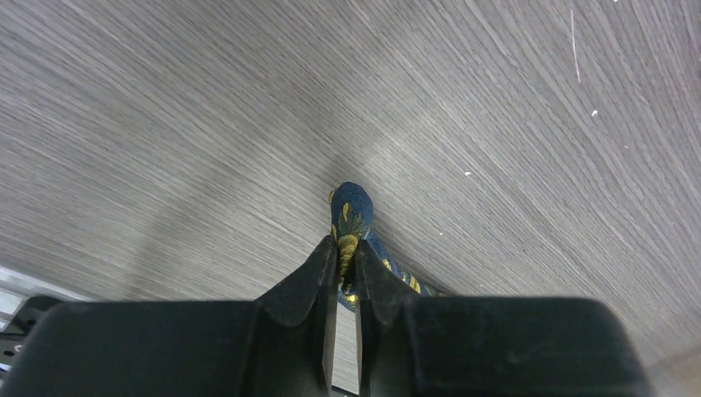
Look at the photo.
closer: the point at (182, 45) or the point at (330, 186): The point at (182, 45).
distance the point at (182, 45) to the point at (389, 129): 102 millimetres.
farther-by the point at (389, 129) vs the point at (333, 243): 45 millimetres.
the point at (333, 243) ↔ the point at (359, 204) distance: 60 millimetres.
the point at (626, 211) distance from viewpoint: 237 millimetres.
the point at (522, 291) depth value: 276 millimetres.
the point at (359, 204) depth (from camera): 195 millimetres.
